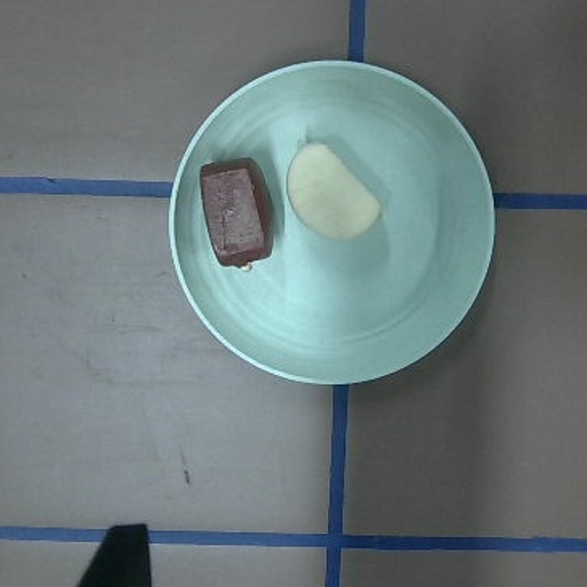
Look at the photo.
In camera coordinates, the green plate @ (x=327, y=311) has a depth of 48.7 centimetres.
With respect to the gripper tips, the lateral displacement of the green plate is 0.4 centimetres left.
